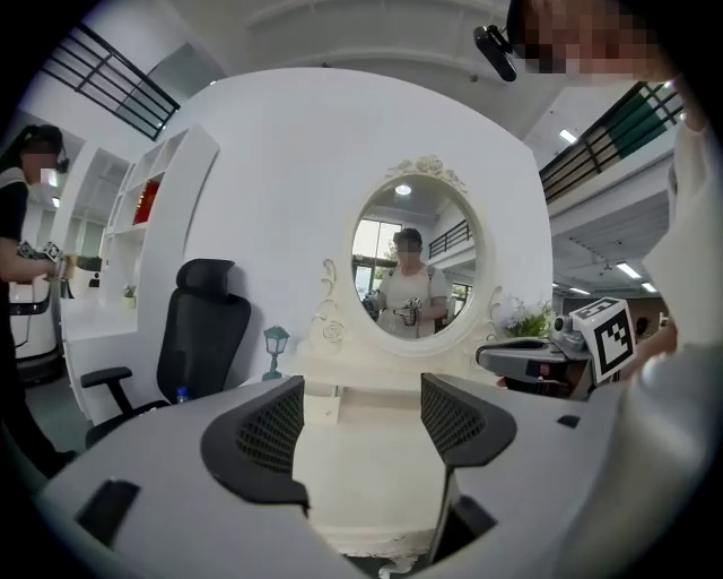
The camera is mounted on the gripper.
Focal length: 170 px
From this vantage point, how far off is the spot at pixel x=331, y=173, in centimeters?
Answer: 63.9cm.
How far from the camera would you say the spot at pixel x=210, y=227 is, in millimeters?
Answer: 690mm.
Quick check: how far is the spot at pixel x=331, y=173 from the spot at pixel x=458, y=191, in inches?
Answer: 20.0in.
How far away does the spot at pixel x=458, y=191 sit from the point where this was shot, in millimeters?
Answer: 519mm.
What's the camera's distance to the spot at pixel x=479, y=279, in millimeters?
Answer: 535mm.
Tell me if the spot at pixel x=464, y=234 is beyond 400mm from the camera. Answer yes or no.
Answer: Yes.
